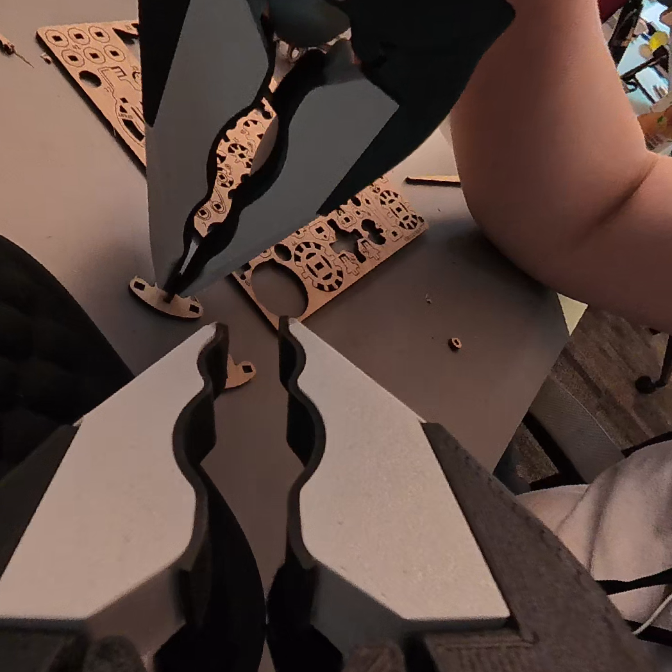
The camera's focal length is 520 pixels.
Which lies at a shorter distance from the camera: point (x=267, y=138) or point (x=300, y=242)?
point (x=267, y=138)
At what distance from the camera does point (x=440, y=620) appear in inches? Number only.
2.5
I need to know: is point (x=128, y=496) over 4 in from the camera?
Nope.
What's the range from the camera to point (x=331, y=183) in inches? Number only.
6.7
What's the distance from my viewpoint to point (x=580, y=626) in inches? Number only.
2.6
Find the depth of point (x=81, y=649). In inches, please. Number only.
2.2
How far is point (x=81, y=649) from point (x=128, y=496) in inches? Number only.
0.9
